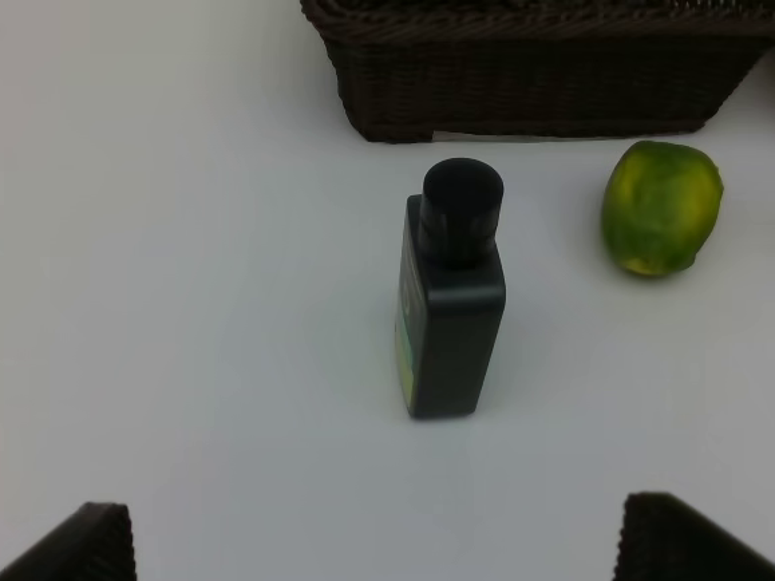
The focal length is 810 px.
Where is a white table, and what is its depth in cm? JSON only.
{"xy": [121, 268], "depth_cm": 46.8}
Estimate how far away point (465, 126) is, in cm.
51.9
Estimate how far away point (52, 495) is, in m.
0.386
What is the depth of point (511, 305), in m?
0.457
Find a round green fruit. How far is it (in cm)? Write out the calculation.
Pixel: (661, 206)
Edge pixels: (644, 276), (675, 144)
Span in the image = √((675 - 644)² + (276 - 144)²) = 136 px
Real span ≈ 7.7 cm
Depth = focal length · real span / span in the image = 810 · 7.7 / 136 = 45.9 cm
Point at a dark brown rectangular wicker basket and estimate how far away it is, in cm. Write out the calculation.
Pixel: (534, 80)
Edge pixels: (335, 71), (748, 71)
Span in the image = 748 - 335 = 413 px
Real span ≈ 24.4 cm
Depth = focal length · real span / span in the image = 810 · 24.4 / 413 = 47.9 cm
